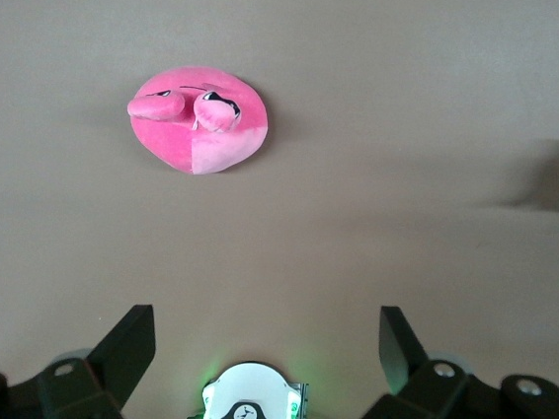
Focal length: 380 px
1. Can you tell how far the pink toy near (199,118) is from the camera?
about 0.434 m
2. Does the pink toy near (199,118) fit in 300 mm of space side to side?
yes
